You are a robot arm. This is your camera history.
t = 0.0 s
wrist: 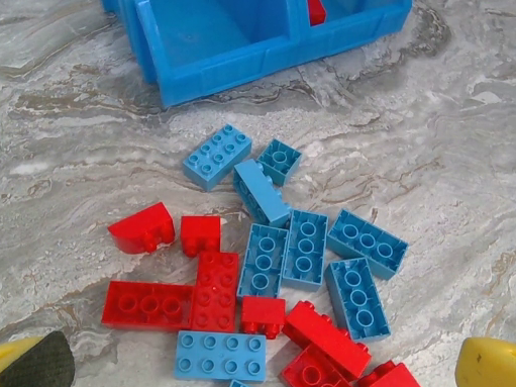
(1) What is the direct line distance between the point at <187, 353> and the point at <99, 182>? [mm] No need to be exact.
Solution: about 181 millimeters
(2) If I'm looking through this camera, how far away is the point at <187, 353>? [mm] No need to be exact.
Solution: about 275 millimeters
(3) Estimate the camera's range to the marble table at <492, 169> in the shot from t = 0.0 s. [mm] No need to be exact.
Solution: about 415 millimeters
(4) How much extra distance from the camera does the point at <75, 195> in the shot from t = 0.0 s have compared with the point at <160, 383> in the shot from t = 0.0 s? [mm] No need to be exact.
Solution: about 76 millimeters
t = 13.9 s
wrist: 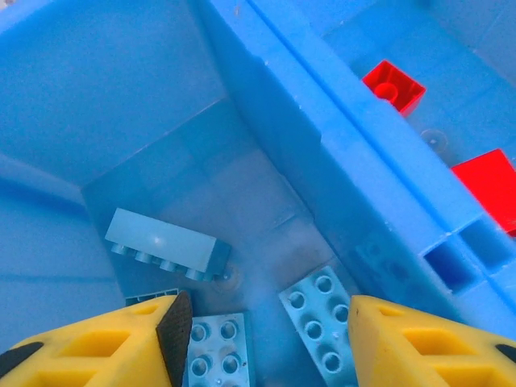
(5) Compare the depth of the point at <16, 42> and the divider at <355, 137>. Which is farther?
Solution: the point at <16, 42>
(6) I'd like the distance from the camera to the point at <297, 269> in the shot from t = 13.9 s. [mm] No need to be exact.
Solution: about 185 millimeters
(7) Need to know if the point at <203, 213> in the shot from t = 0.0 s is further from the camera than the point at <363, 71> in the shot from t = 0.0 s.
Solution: no
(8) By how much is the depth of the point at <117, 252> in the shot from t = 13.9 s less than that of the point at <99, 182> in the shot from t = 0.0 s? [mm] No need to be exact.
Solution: 190 millimeters
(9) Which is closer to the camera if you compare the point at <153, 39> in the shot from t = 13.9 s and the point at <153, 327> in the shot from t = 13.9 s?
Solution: the point at <153, 327> in the shot from t = 13.9 s
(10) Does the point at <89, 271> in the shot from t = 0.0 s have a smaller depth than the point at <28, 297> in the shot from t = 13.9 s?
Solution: no
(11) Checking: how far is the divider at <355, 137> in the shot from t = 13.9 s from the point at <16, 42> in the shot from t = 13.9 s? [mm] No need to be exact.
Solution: about 143 millimeters
